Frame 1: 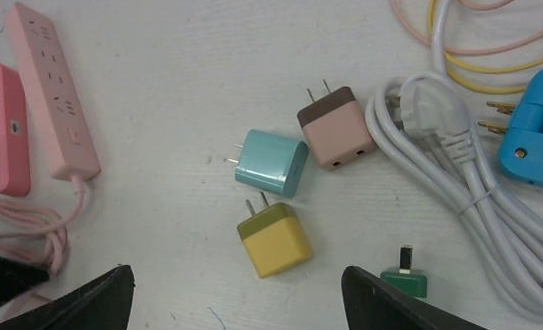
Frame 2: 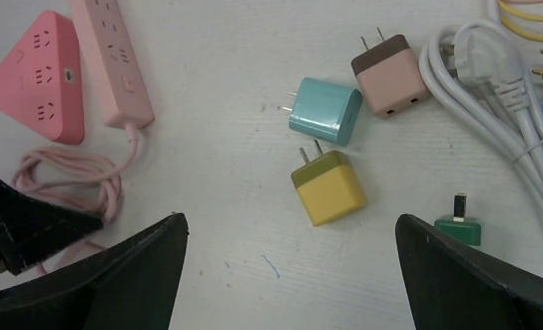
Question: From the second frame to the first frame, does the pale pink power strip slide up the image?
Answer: no

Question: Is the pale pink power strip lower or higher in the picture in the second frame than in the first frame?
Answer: higher

